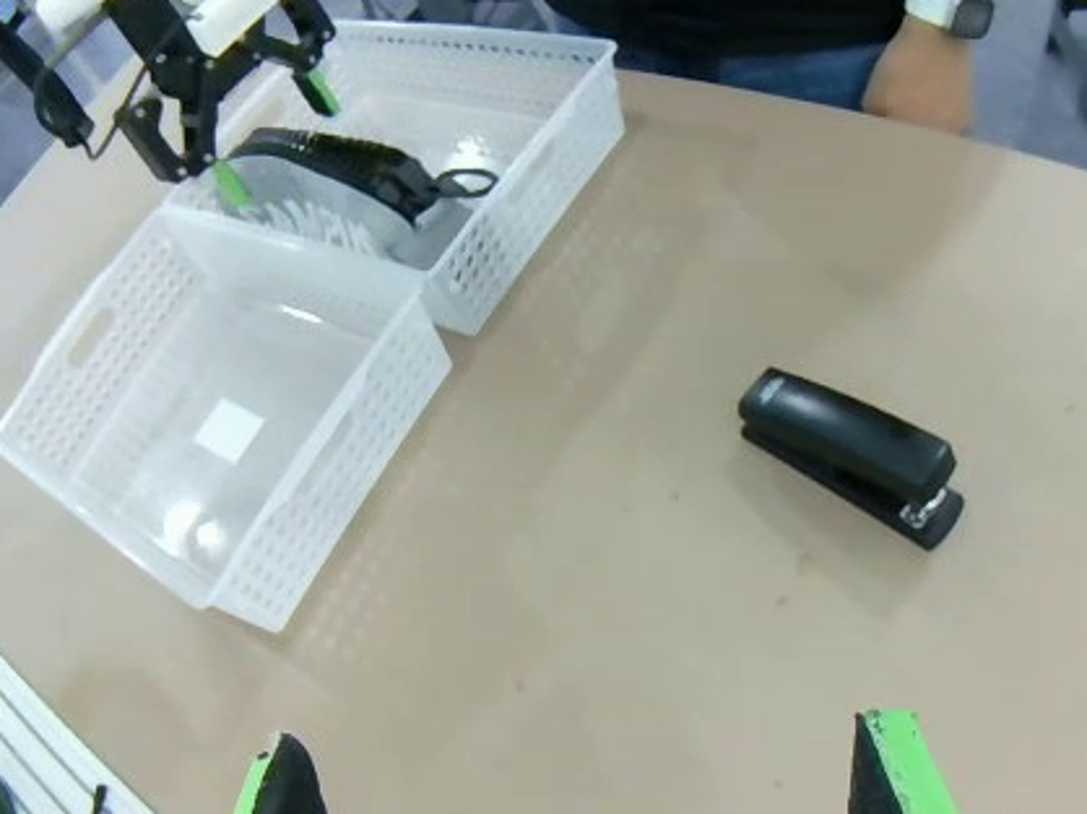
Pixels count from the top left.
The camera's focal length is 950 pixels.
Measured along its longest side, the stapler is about 0.119 meters.
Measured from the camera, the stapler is 0.427 meters away.
